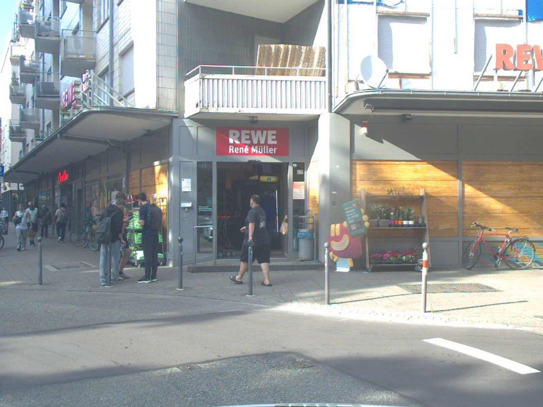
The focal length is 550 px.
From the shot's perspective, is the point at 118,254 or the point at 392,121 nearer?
the point at 118,254

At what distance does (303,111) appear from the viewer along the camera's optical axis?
12.9 metres

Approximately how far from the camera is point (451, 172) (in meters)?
13.0

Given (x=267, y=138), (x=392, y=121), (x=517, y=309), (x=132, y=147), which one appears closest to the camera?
(x=517, y=309)

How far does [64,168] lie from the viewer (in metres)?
28.2

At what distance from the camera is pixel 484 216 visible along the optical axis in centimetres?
1286

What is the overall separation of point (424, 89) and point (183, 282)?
597 cm

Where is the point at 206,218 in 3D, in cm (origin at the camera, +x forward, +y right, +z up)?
(1356, -159, -35)

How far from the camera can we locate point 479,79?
12.9 meters

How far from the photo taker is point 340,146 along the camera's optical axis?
12.6 meters

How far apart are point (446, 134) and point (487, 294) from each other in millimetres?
4946

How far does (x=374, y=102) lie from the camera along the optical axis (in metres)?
11.0

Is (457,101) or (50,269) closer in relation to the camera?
(457,101)

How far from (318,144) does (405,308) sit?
605 cm

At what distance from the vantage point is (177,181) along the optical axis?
44.1 ft

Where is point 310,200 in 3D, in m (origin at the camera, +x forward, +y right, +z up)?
(13.69, 0.98, 0.07)

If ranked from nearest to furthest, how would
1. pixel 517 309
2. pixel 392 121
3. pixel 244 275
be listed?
pixel 517 309 < pixel 244 275 < pixel 392 121

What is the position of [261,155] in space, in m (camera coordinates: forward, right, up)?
(13.69, -0.25, 1.15)

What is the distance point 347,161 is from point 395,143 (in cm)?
125

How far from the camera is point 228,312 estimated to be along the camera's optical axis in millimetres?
8085

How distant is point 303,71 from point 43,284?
7292 mm

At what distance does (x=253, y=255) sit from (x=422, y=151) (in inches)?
199

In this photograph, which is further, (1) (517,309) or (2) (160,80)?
(2) (160,80)
